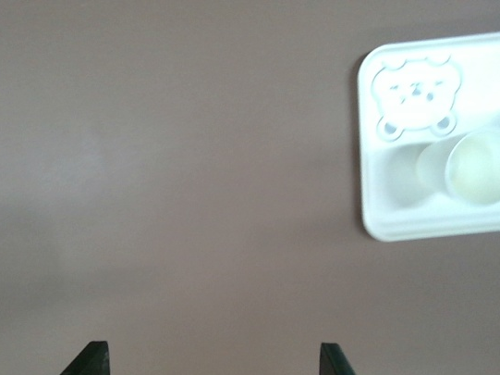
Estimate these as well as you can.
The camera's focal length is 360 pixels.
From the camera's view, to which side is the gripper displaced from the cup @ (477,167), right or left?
Left

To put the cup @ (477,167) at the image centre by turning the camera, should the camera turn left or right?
Right

